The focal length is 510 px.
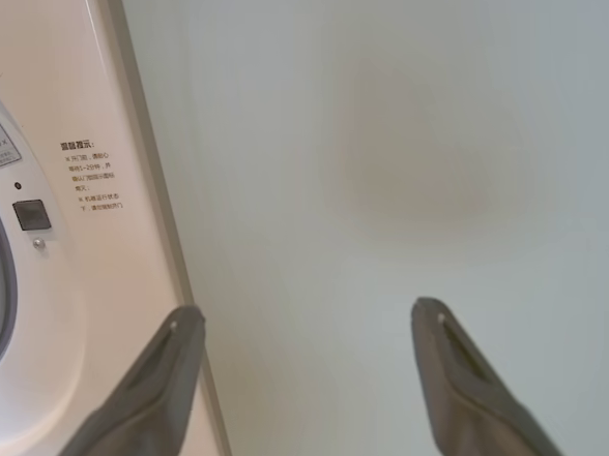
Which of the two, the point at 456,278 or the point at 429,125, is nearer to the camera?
the point at 429,125

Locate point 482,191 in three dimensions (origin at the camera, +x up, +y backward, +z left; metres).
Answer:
(0.022, -0.310, -0.108)

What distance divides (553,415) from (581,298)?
0.11 metres

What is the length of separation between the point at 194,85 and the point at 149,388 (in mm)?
243

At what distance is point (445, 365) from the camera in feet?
0.28

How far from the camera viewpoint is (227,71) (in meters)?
0.29

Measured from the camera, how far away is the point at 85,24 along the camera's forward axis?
285mm

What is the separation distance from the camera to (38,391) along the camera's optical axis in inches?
16.98

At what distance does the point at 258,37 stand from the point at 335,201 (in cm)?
10.5

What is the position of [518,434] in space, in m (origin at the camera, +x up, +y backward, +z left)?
(-0.030, -0.071, -0.031)

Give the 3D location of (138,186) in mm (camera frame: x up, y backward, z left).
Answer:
(26, -323, 106)

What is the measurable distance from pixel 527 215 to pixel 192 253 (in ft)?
0.72

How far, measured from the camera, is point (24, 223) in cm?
36.2

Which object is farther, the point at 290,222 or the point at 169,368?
the point at 290,222

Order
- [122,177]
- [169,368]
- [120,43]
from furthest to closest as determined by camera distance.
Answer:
1. [122,177]
2. [120,43]
3. [169,368]

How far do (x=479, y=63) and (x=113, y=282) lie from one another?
10.84 inches

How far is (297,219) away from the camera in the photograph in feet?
1.07

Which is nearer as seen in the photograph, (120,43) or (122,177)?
(120,43)

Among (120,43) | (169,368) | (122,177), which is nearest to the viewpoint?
(169,368)

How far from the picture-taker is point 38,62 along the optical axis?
0.30 meters

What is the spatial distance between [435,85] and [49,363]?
1.212 ft

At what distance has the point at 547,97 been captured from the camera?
0.28 m

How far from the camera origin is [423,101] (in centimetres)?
29.1
